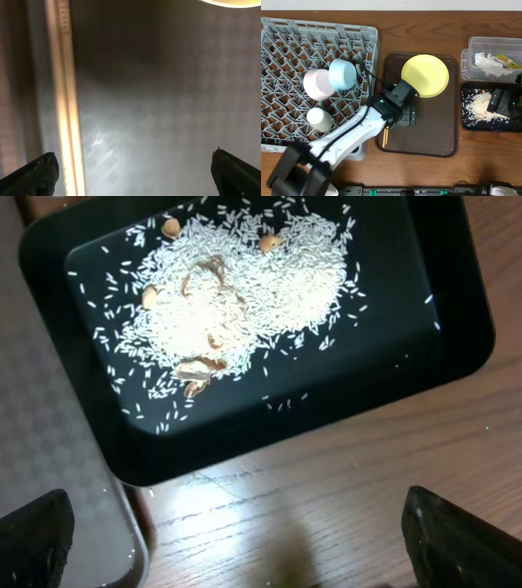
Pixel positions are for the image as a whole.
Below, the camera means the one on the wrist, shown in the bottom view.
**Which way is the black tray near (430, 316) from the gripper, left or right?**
Right.

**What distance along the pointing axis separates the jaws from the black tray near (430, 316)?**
I'd say 0.189 m.

